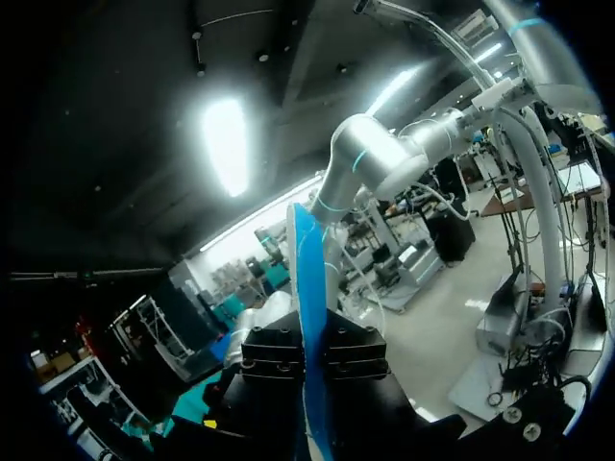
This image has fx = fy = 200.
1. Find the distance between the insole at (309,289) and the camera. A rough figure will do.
Estimated at 10 centimetres.
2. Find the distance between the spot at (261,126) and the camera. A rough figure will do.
Estimated at 308 centimetres.
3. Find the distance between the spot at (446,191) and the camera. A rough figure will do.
Estimated at 223 centimetres.
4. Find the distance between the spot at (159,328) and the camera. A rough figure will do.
Estimated at 291 centimetres.
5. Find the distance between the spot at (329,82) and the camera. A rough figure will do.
Estimated at 299 centimetres.
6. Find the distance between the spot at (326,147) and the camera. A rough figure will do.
Estimated at 565 centimetres.
